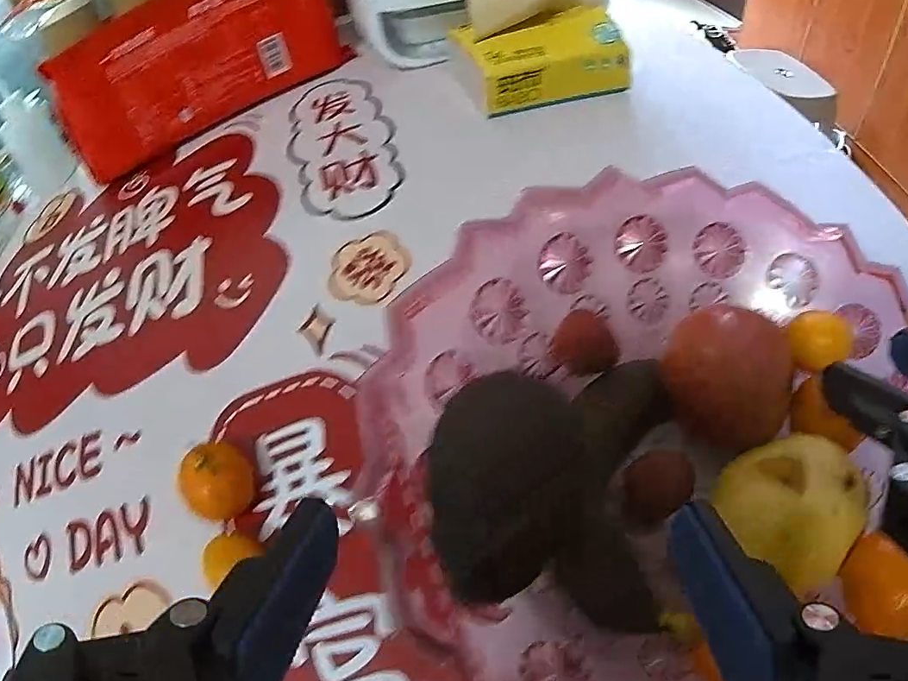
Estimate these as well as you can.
Which vertical direction in the frame gets the yellow tissue box at x=570, y=54 over to the dark brown round fruit at x=585, y=347? down
Tell me whether the yellow tissue box at x=570, y=54 has to head closer to the camera or farther from the camera to reach the dark brown round fruit at x=585, y=347. closer
Is a finger opening of 1 cm wide enough for the dark brown round fruit at x=585, y=347? Return a boolean. false
